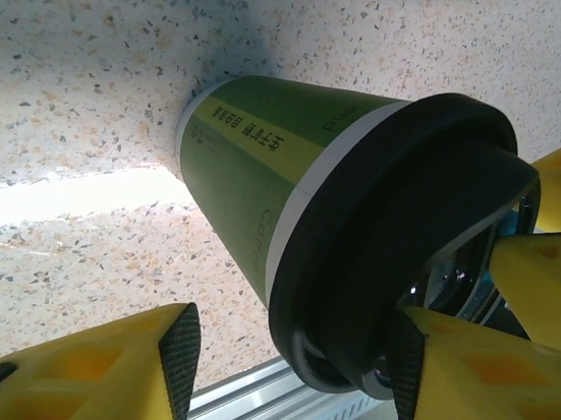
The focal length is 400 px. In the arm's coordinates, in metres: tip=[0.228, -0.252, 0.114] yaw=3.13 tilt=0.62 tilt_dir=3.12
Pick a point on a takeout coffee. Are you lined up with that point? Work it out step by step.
Takeout coffee: at (256, 169)
Spot straight below the gripper: (291, 323)
Error right in the image ≈ 0.008 m, ignoring height (the point only appears left of the landing spot because of the viewpoint)
Error up in the image ≈ 0.027 m
Image right, in the arm's axes = (cos(yaw), sin(yaw)) = (cos(3.13), sin(3.13)) = (-1.000, 0.012)
Image up, in the arm's axes = (-sin(yaw), cos(yaw)) = (-0.012, -1.000)
Move = error right × image right + error up × image up = 0.008 × (-1.000, 0.012) + 0.027 × (-0.012, -1.000) = (-0.008, -0.027) m
Target = tip + move = (0.228, -0.252) + (-0.008, -0.027) = (0.220, -0.279) m
Distance to move = √((-0.008)² + (-0.027)²) = 0.028 m
Lined up (within 0.02 m)? 0.028 ≥ 0.02, so no
